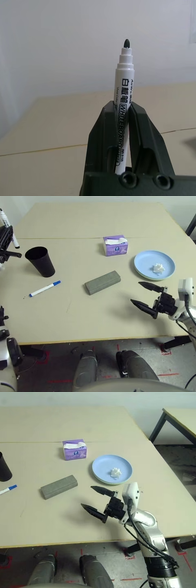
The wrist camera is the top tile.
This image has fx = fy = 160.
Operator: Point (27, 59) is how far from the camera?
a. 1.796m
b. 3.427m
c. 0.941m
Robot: c. 0.941m
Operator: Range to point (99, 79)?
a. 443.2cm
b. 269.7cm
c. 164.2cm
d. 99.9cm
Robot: d. 99.9cm
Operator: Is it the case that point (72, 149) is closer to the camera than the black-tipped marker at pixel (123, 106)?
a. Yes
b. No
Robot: b. No
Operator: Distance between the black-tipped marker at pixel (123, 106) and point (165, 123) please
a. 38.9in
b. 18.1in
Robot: b. 18.1in
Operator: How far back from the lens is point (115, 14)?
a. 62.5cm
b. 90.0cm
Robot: b. 90.0cm
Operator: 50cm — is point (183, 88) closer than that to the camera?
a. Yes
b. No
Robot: b. No
